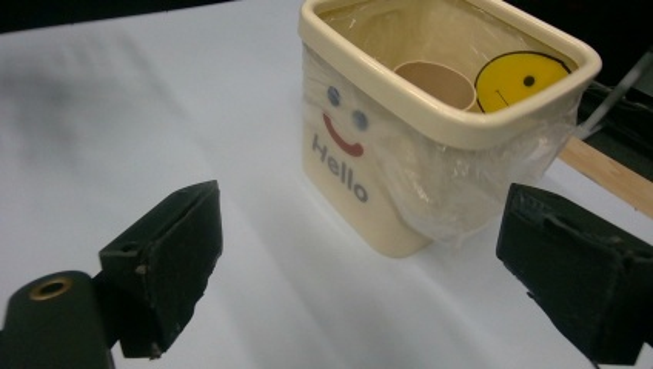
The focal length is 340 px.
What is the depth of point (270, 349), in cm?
21.7
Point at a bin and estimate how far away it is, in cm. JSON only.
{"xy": [431, 129], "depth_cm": 16.6}
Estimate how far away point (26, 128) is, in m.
0.322
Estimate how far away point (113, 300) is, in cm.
6.2
